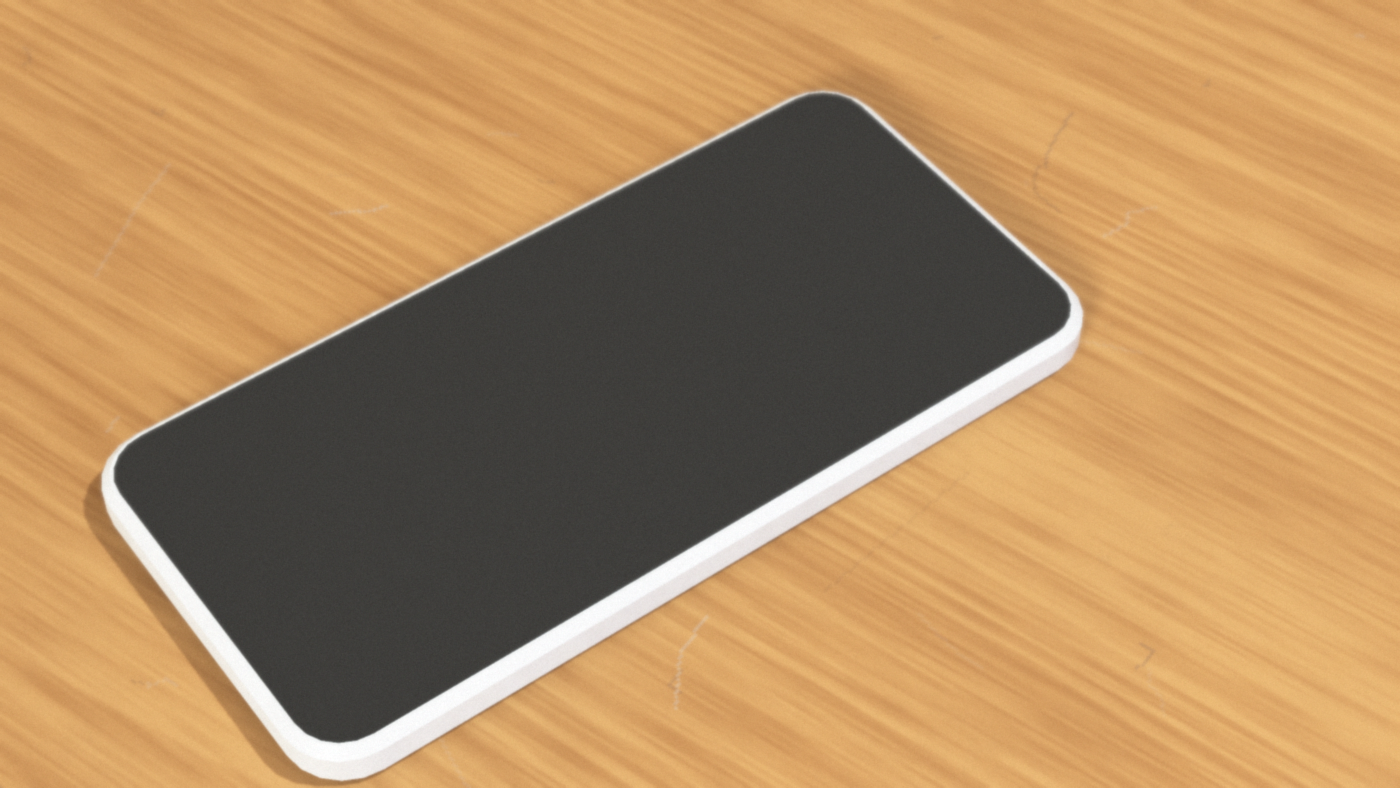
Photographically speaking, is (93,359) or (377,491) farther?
(93,359)

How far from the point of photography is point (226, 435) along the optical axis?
1.375 ft

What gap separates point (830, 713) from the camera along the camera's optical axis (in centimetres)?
39.7

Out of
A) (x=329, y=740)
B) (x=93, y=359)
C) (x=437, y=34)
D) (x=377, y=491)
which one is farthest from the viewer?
(x=437, y=34)

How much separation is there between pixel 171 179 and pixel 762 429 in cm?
11.9

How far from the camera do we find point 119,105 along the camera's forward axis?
478mm

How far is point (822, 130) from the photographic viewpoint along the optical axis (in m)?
0.464

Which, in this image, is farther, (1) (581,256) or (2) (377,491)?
(1) (581,256)

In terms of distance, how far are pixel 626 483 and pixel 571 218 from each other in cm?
5.7

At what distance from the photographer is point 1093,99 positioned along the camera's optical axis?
1.579 feet

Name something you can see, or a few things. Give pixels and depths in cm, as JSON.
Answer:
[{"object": "phone", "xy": [580, 427], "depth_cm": 42.1}]

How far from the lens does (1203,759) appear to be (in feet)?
1.286

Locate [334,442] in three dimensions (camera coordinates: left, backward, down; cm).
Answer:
(5.7, -41.8, 0.8)

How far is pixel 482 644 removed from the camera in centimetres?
39.4

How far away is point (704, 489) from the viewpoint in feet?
1.355

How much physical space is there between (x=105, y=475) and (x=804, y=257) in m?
0.118

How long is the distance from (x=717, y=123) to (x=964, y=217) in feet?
0.170

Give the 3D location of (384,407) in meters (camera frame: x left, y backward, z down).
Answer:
(0.049, -0.423, 0.002)
